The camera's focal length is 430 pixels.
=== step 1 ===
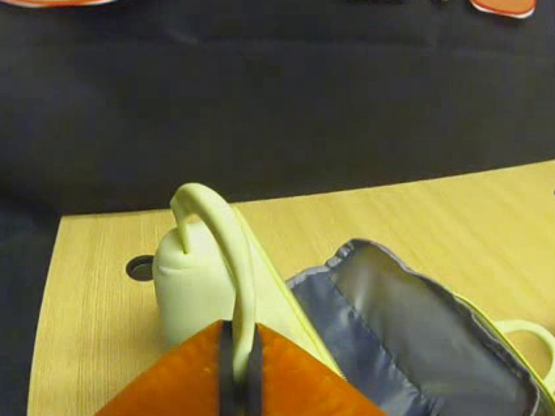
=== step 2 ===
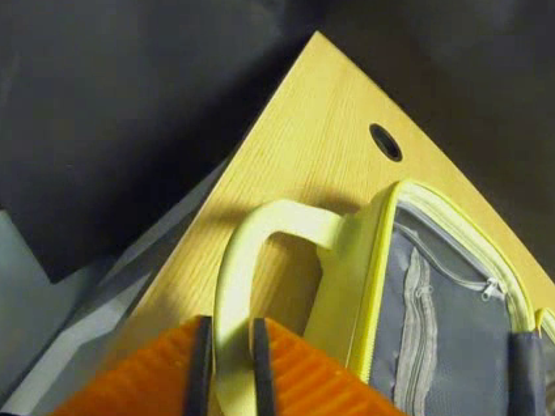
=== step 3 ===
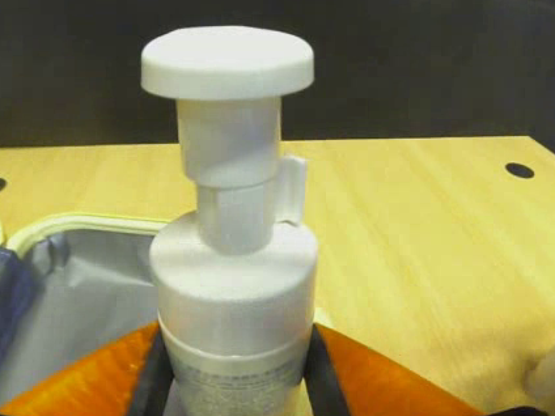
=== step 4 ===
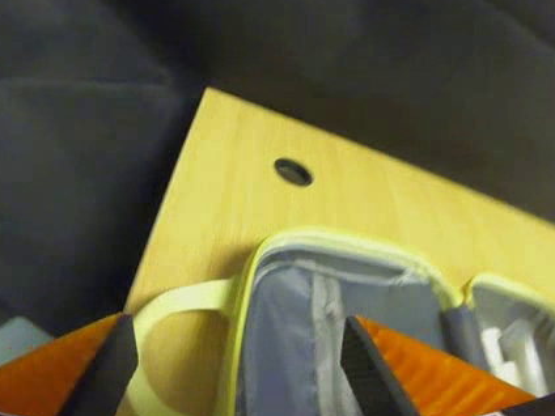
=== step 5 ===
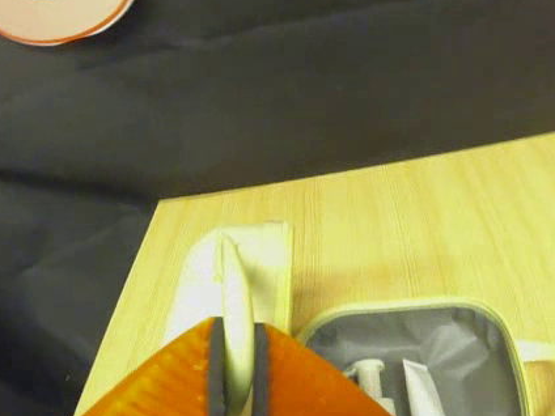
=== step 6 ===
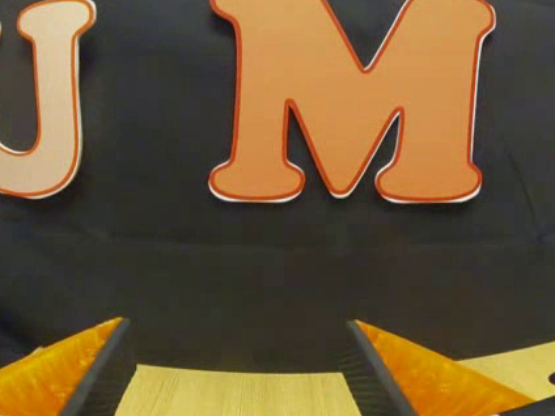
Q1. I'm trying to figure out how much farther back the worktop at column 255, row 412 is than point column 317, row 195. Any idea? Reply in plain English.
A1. The worktop at column 255, row 412 sits 9.0 cm further back.

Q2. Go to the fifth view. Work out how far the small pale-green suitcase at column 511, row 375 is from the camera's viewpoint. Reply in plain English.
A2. Maybe 36.3 cm.

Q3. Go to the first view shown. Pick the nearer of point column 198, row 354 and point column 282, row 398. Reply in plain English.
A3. point column 282, row 398

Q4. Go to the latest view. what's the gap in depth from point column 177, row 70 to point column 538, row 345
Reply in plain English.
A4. I'd say 18.4 cm.

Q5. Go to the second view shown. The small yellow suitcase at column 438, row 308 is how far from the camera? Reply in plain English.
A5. About 28.5 cm from the camera.

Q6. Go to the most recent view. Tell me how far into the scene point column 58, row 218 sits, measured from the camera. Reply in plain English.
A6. Maybe 54.6 cm.

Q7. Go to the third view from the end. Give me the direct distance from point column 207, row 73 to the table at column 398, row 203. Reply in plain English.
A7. They're about 36.9 cm apart.

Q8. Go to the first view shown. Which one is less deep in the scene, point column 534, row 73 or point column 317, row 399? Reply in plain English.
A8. Point column 317, row 399 is the nearer one.

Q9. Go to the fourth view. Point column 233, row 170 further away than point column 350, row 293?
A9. yep

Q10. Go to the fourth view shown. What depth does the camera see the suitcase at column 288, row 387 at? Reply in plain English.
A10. About 29.5 cm from the camera.

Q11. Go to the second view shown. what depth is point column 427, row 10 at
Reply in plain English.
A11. 45.2 cm from the camera.

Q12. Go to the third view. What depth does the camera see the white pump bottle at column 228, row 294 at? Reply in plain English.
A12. About 9.8 cm from the camera.

